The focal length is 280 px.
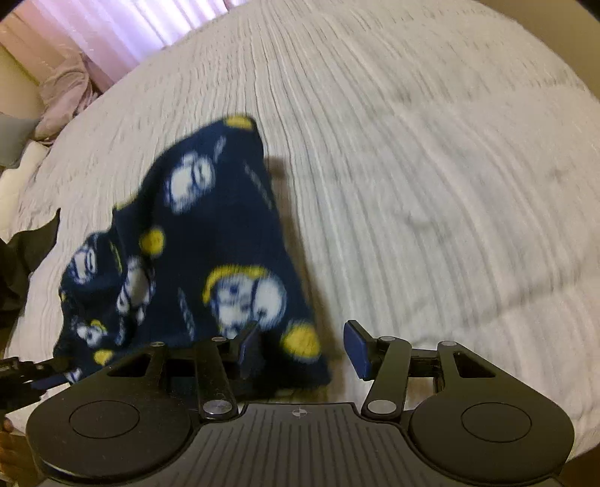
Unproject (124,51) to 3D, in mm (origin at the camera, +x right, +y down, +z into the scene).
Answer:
(-1100, -1308, 1130)

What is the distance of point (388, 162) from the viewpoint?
298 millimetres

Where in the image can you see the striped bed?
(431,168)

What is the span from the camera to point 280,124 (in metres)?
0.379

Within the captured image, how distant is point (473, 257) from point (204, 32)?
1.192 meters

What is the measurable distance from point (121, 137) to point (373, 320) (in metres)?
0.735

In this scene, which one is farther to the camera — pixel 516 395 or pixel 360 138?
pixel 360 138

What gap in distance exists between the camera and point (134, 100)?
2.218 ft

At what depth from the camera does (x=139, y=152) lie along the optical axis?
1.632ft

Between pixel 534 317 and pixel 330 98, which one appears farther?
pixel 330 98

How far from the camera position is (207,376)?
0.231ft

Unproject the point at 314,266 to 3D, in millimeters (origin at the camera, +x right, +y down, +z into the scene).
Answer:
(15, 7, 272)

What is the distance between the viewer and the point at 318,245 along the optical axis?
0.915 feet

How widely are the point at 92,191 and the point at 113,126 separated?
287 millimetres

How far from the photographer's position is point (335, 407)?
60mm

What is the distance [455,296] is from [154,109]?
2.436ft

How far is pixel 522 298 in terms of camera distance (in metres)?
0.189

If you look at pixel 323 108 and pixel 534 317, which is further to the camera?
pixel 323 108
